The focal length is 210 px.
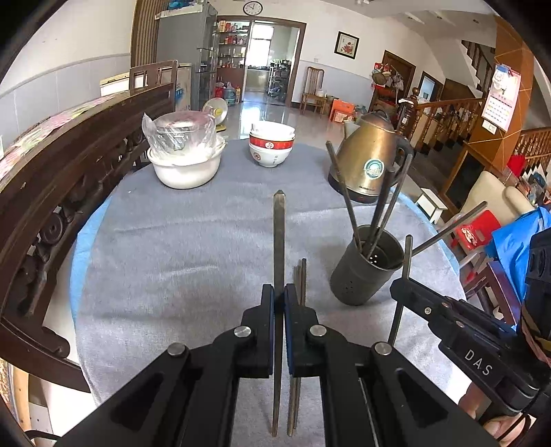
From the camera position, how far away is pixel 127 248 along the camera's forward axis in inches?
12.06

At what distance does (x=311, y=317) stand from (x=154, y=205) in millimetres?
416

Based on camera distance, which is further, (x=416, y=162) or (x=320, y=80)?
(x=320, y=80)

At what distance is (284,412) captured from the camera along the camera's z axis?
18.4 cm

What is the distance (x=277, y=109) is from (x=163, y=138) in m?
3.96

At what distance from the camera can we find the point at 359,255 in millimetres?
245

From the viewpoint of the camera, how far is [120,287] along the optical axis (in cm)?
25.5

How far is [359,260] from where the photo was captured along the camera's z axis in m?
0.25

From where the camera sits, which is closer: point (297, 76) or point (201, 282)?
point (201, 282)

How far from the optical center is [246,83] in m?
3.76

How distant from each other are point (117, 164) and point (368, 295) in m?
0.67

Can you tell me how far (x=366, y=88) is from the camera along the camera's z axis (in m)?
3.55

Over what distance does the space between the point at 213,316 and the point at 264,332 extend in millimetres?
204

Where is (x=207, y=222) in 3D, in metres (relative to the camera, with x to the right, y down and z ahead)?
(-0.125, -0.025, 0.380)

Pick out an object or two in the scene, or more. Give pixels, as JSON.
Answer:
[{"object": "floor", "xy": [262, 117]}]

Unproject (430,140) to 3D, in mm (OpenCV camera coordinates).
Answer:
(2460, -1526, 2422)

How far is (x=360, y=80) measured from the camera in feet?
11.28

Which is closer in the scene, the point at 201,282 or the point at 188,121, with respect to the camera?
the point at 201,282
